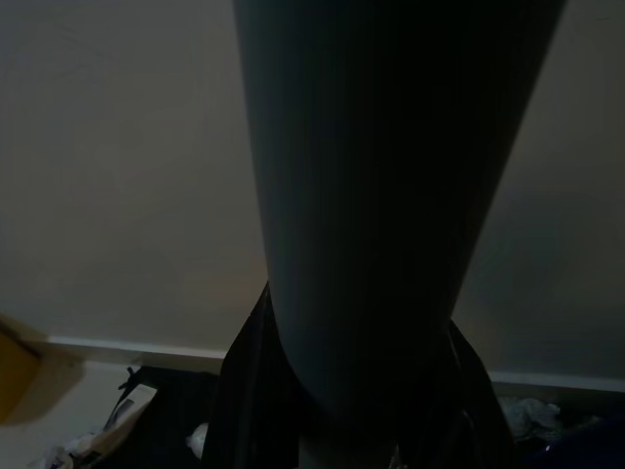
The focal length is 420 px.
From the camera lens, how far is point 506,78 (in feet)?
0.147

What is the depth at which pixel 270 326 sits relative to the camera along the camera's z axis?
0.069 meters

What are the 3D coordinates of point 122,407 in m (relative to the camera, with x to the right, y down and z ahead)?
(-0.240, 0.220, 0.524)

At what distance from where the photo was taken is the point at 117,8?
0.227m

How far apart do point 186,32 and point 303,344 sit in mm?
221

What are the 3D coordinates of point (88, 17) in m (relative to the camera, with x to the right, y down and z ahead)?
(-0.127, -0.123, 0.234)

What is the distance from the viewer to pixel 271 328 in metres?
0.069

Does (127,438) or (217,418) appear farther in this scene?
(127,438)

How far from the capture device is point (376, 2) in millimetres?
39

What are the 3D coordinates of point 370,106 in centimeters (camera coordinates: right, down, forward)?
(0.7, -1.4, 4.5)

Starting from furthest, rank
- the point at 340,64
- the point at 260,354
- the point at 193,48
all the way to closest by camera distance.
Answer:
1. the point at 193,48
2. the point at 260,354
3. the point at 340,64

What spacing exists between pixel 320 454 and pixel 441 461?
0.96 inches

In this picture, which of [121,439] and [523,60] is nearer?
[523,60]

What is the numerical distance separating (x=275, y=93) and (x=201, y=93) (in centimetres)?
22.4

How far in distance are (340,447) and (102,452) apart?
529 millimetres

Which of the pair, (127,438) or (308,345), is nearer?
(308,345)

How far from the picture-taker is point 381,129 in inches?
1.84

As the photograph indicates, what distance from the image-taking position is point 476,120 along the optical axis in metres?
0.047

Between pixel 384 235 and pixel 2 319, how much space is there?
824 millimetres

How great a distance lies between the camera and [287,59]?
4.6 centimetres

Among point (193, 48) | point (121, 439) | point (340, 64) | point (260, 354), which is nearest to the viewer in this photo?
point (340, 64)

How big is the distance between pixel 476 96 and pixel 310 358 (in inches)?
1.69

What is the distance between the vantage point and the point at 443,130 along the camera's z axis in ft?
0.154
